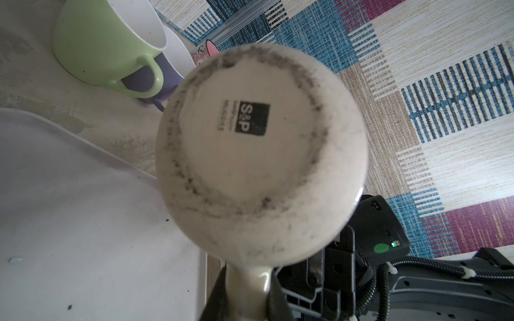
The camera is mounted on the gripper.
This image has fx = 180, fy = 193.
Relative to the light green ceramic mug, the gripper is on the right.
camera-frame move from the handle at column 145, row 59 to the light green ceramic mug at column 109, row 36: 23 mm left, 10 mm up and 24 mm back
